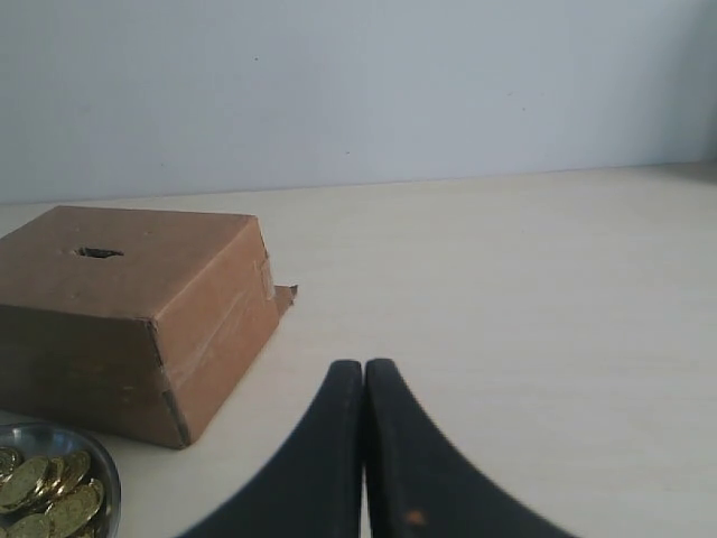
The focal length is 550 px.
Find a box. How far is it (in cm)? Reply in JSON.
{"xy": [134, 319], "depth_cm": 31.3}
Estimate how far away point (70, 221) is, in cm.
44.3
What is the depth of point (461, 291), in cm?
47.6
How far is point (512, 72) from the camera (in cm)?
59.6
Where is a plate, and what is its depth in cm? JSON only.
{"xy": [101, 465], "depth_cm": 33.9}
